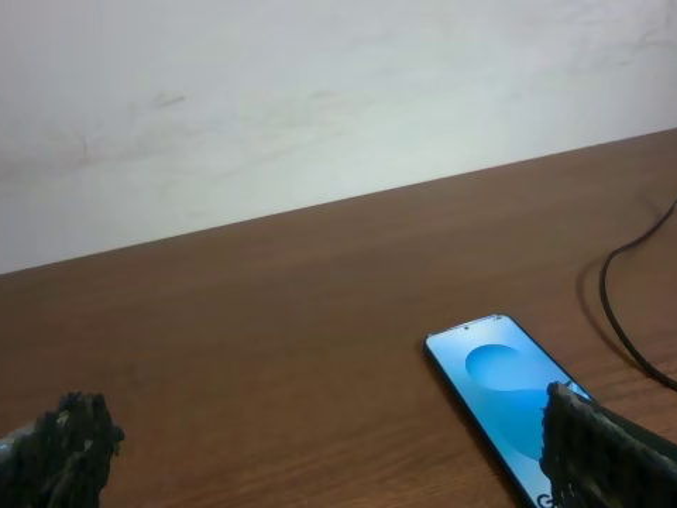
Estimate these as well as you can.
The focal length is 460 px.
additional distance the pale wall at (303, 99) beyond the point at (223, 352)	17.7 cm.
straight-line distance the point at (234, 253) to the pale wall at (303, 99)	20.9 cm.
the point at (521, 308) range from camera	39.1 cm.
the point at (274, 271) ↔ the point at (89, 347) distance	19.2 cm.
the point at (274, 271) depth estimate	49.6 cm.
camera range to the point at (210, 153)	57.1 cm.
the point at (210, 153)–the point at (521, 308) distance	40.2 cm.
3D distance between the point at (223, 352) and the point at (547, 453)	33.1 cm.
